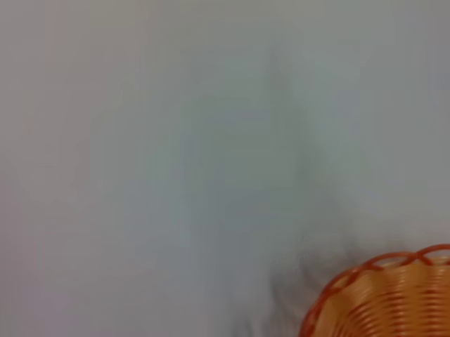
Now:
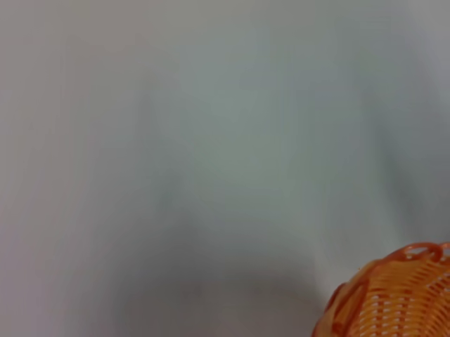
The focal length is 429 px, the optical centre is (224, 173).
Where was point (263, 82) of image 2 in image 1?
[409, 40]
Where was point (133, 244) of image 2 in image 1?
[268, 228]
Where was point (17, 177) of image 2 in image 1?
[152, 160]
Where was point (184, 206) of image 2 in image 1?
[322, 186]
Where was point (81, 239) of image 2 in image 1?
[215, 222]
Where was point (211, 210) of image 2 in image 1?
[354, 190]
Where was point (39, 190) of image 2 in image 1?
[172, 173]
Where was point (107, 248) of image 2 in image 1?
[242, 231]
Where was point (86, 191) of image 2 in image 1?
[218, 172]
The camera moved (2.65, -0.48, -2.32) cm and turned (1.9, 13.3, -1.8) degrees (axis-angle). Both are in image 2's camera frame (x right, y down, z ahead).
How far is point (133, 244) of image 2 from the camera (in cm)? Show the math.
Same point in image 1: (268, 228)
Lens distortion: small
Without the rotation = (268, 228) rotated by (-1.9, -13.3, 1.8) degrees = (166, 243)
Disparity in x = 166 − 133 = 33 px
Pixels from centre = 166 − 224 = -58 px
Depth = (focal length × move right − pixels from centre × move ahead) ÷ disparity = (429 × 2.65 − (-58) × (-2.32)) ÷ 33 = (1136.85 − 134.56) ÷ 33 = 1002.29 ÷ 33 = 30.4 cm
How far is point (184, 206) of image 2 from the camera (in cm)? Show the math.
Same point in image 1: (322, 186)
Lens distortion: small
Without the rotation = (322, 186) rotated by (-1.9, -13.3, 1.8) degrees = (220, 201)
Disparity in x = 220 − 184 = 36 px
Pixels from centre = 220 − 224 = -4 px
Depth = (focal length × move right − pixels from centre × move ahead) ÷ disparity = (429 × 2.65 − (-4) × (-2.32)) ÷ 36 = (1136.85 − 9.28) ÷ 36 = 1127.57 ÷ 36 = 31.3 cm
